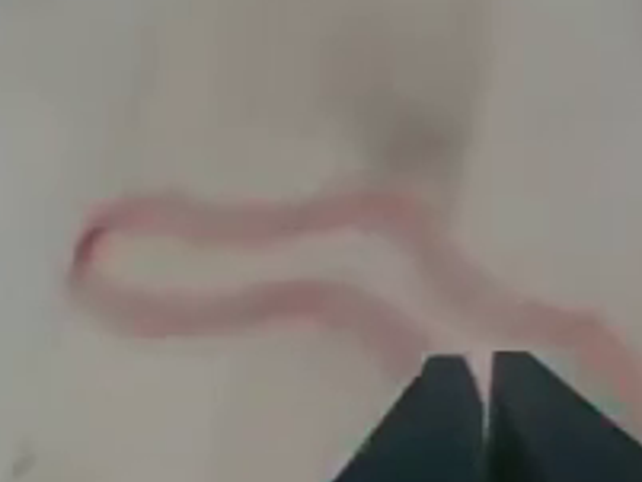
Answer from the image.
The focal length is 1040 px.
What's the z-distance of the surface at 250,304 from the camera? Looking through the camera, the surface at 250,304 is about 9.9 inches away.
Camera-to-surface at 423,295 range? From the viewpoint of this photo, the surface at 423,295 is 9.6 inches away.
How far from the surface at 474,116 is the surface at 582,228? Between the surface at 582,228 and the surface at 474,116, the distance is 1.9 inches.
